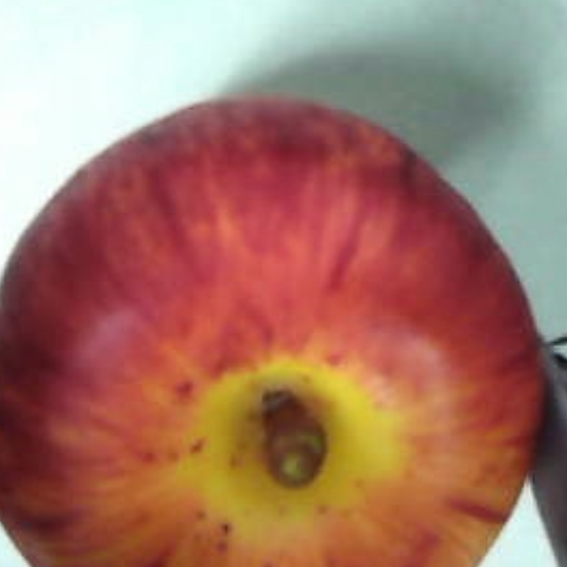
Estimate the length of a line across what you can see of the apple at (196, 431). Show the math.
Physical span ≈ 6.3 cm
Edge pixels: (21, 551), (489, 232)
Apparent span = √((489 - 21)² + (551 - 232)²) = 566 px
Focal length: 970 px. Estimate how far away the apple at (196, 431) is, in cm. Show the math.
Depth = focal length × physical span / apparent span = 970 × 6.3 / 566 = 10.8 cm
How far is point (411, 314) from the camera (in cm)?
10.2
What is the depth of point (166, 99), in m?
0.166
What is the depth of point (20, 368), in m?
0.103
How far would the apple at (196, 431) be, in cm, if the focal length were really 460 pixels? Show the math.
Depth = focal length × physical span / apparent span = 460 × 6.3 / 566 = 5.1 cm
